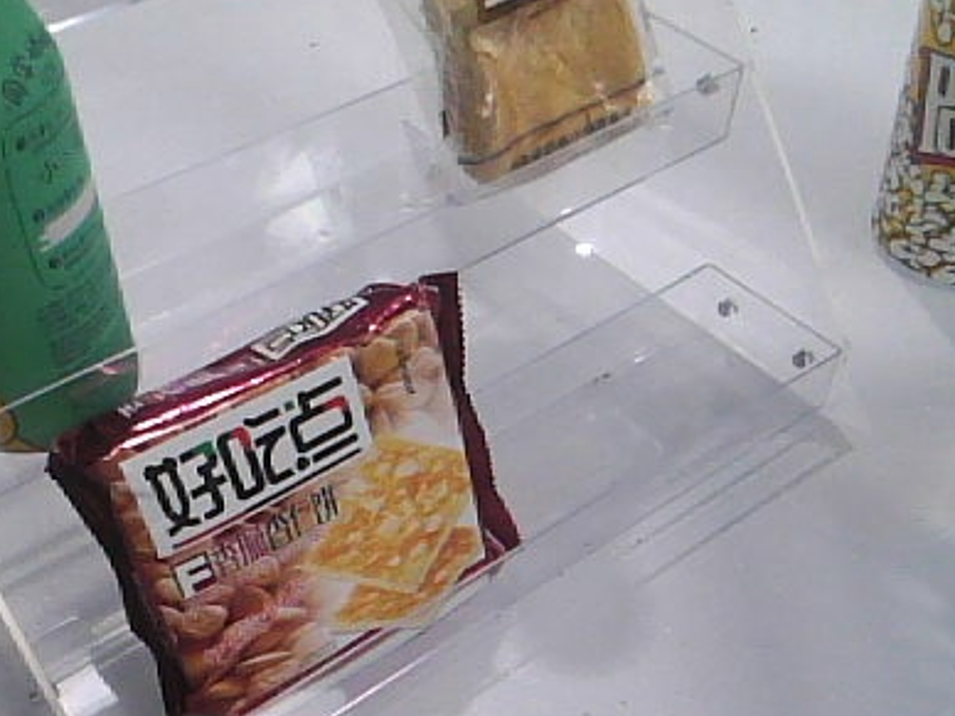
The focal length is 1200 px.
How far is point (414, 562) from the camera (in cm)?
42.9
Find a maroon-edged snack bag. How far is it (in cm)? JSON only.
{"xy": [289, 508], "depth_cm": 38.5}
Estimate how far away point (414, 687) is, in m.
0.444
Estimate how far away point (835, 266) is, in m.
0.600
